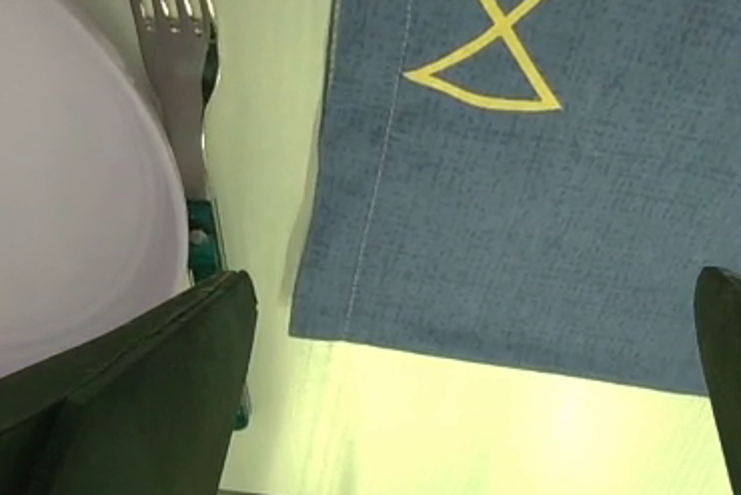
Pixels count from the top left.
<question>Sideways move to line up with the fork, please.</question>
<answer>0.089 meters left</answer>
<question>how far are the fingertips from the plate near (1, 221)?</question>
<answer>0.203 meters</answer>
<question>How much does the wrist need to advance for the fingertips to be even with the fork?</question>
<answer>0.102 meters</answer>
